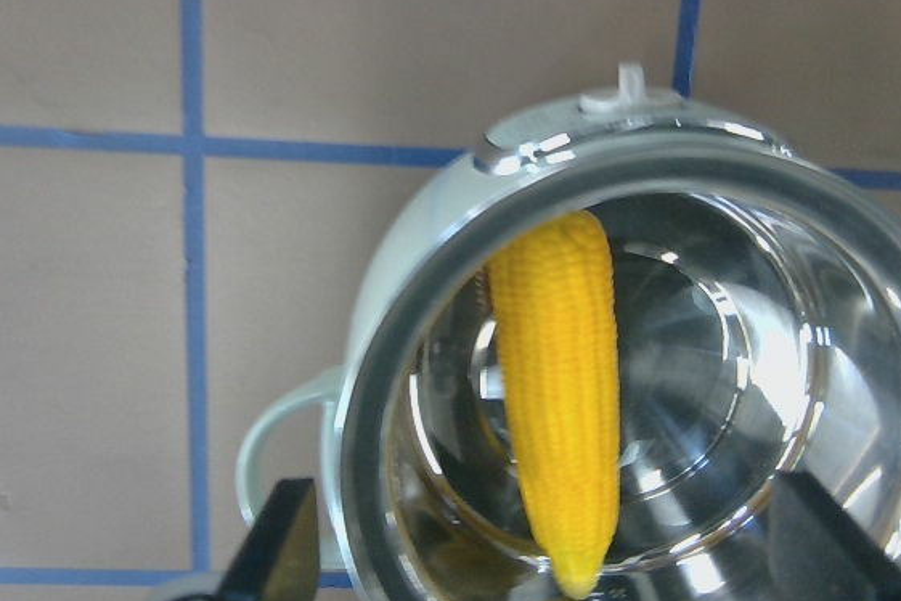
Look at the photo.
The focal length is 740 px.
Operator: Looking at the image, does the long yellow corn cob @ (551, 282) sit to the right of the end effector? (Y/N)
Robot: Y
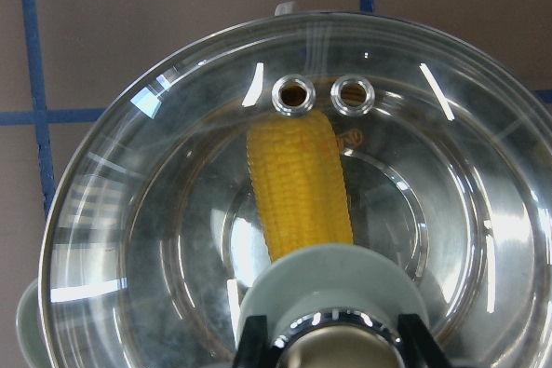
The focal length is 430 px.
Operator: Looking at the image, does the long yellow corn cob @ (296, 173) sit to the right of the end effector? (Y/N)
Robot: N
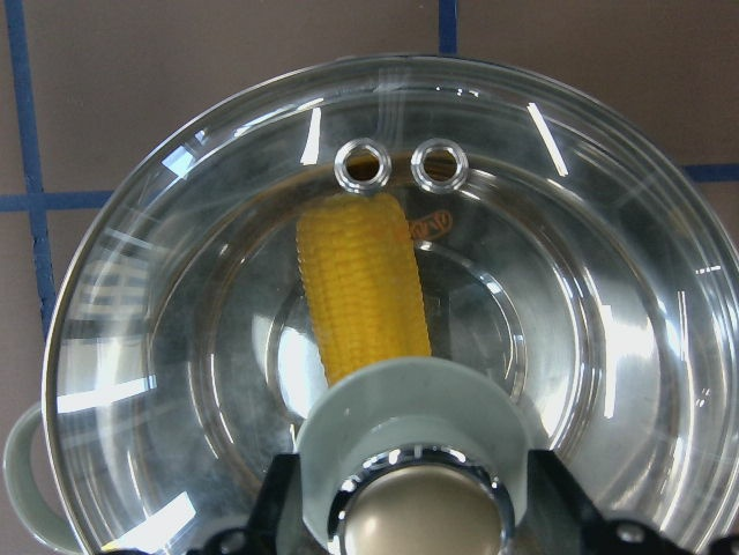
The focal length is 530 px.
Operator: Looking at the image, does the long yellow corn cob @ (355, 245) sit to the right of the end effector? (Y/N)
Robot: N
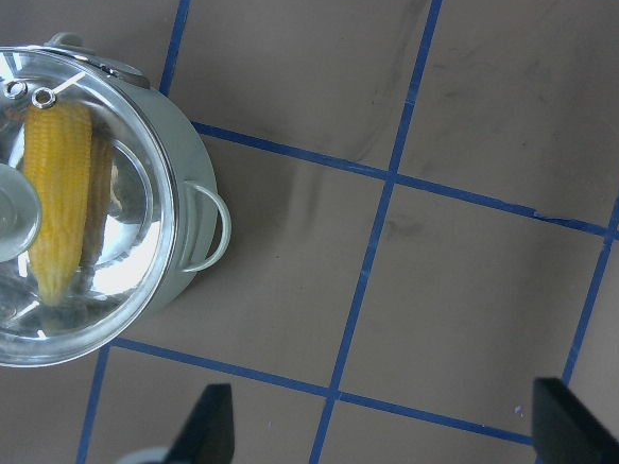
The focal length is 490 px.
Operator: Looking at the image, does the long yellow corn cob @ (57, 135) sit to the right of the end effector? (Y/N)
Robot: N
